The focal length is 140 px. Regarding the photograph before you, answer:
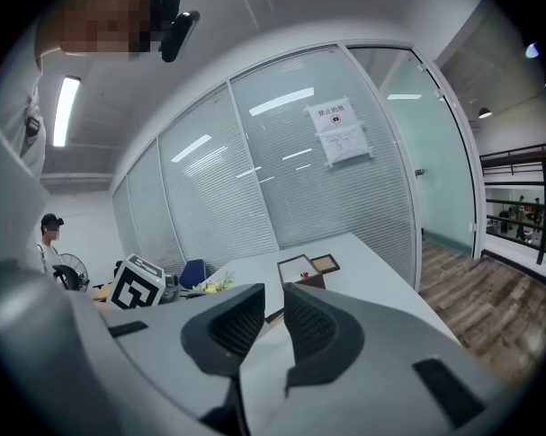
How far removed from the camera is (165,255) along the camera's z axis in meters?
1.452

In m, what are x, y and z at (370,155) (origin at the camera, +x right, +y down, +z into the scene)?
(0.676, -0.434, 0.782)

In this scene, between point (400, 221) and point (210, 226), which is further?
point (210, 226)

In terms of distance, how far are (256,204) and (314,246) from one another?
1.705ft

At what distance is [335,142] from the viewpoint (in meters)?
0.819

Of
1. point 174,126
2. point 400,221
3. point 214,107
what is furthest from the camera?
point 174,126

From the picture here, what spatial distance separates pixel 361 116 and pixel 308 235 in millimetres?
976

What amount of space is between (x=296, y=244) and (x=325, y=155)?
2.221ft

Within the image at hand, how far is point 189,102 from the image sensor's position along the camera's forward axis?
3.508 feet

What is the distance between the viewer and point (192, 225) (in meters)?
1.235

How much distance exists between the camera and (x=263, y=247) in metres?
1.066

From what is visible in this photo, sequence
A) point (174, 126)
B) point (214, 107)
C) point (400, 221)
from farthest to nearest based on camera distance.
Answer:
1. point (174, 126)
2. point (214, 107)
3. point (400, 221)

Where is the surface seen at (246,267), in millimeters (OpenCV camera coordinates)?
(-171, 325, 858)

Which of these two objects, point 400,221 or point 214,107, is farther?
point 214,107

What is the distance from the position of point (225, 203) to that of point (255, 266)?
58.6 centimetres

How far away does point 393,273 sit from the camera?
350 millimetres

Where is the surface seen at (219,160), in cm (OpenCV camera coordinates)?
(-46.1, -49.1, 106.9)

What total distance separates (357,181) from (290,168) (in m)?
0.477

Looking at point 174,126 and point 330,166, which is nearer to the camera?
point 330,166

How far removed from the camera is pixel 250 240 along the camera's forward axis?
3.561 ft

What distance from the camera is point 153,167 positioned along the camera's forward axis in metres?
1.332

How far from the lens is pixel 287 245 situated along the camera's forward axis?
40.33 inches

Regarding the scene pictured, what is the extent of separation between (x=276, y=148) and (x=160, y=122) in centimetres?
164.8
